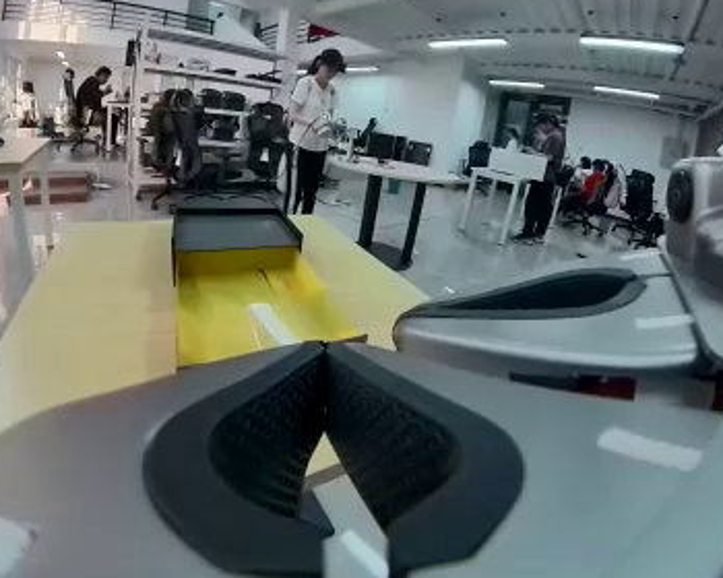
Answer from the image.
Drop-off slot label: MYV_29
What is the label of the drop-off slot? MYV_29
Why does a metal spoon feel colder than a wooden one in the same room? Metal conducts heat away from your hand faster than wood does, so it feels colder even at the same temperature.
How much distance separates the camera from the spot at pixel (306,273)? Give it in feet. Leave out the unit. 2.5
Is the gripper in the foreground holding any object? No, its dark fingertips meet at the front and no object can be seen held between them.
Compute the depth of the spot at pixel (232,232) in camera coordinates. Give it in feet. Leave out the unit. 2.6
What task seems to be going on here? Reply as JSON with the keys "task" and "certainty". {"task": "robot gripper working at a table with an open yellow-lined container", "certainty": "low"}
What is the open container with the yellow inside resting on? It is resting on a light wooden-looking table.
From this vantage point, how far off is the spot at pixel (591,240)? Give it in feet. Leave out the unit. 23.6
